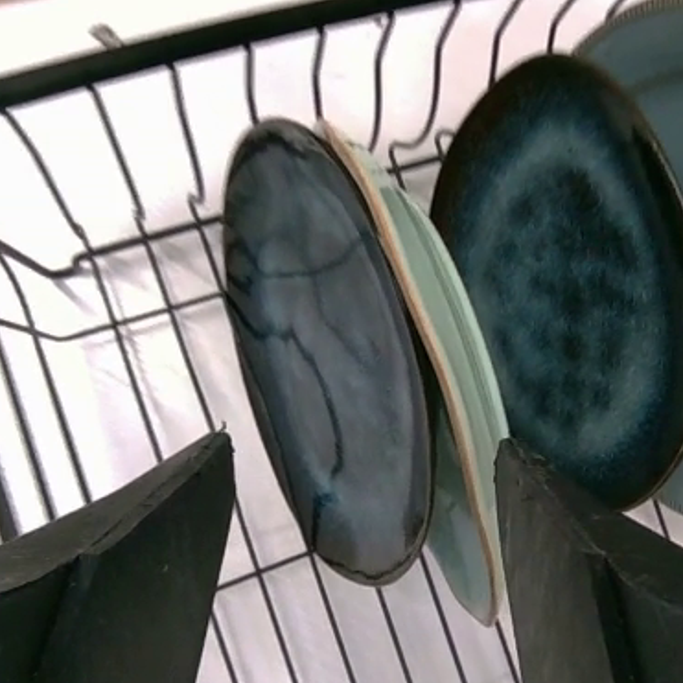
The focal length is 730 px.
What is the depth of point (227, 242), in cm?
32.8
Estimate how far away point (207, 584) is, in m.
0.13
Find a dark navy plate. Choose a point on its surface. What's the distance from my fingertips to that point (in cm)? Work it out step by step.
Where the fingertips would meet: at (361, 452), depth ≈ 14.9 cm
Dark navy plate: at (560, 212), depth ≈ 30.6 cm
Ahead = object depth - fingertip depth = 30.6 - 14.9 = 15.7 cm
Right of the fingertips ≈ 7.8 cm
Down from the fingertips ≈ -8.1 cm
Straight-line distance = sqrt(ahead^2 + right^2 + down^2) = sqrt(15.7^2 + 7.8^2 + (-8.1)^2) = 19.3 cm
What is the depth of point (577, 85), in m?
0.27
